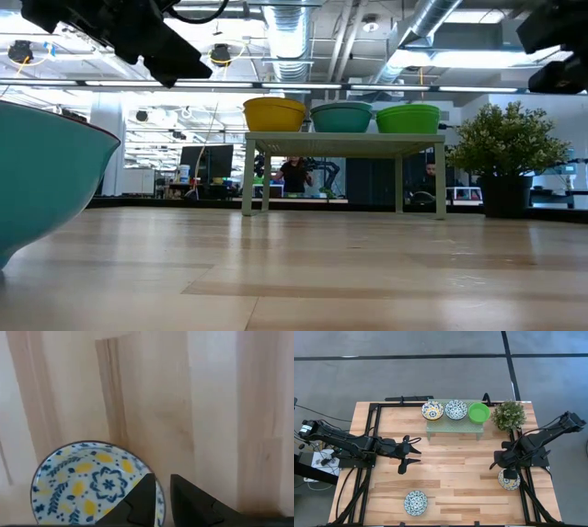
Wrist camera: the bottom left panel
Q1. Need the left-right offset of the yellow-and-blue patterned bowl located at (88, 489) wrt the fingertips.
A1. Left 6.9 cm.

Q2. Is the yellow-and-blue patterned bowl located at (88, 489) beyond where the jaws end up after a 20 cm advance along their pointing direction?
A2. Nope.

